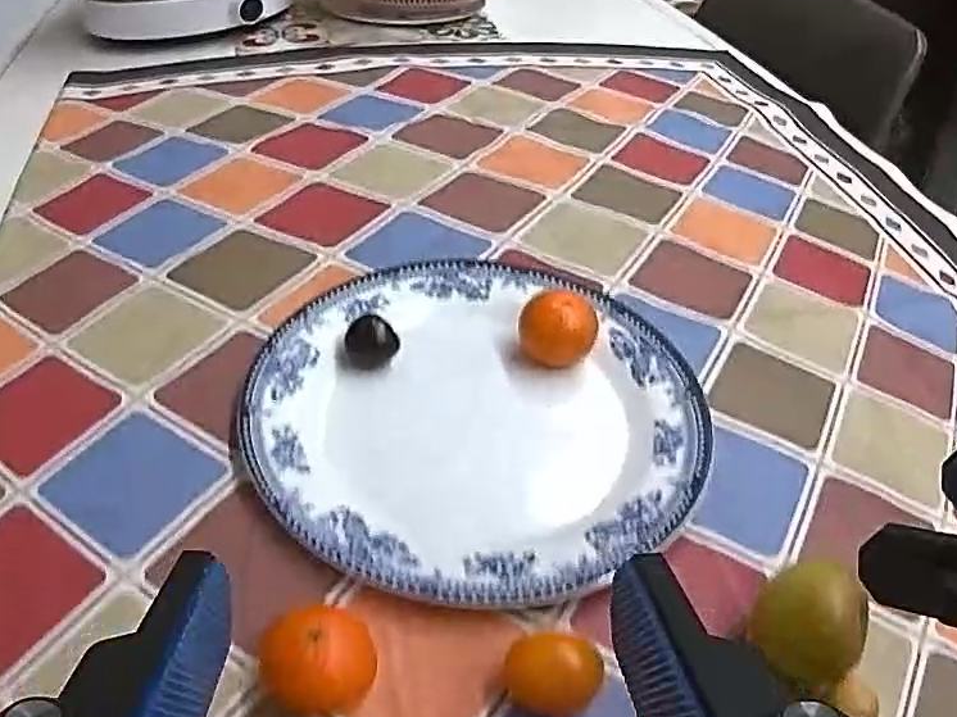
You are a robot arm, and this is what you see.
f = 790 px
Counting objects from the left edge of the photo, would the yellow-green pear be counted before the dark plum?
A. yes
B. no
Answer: B
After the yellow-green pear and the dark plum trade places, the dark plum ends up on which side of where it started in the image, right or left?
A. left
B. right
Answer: B
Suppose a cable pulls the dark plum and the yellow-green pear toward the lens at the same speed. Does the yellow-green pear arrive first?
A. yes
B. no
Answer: A
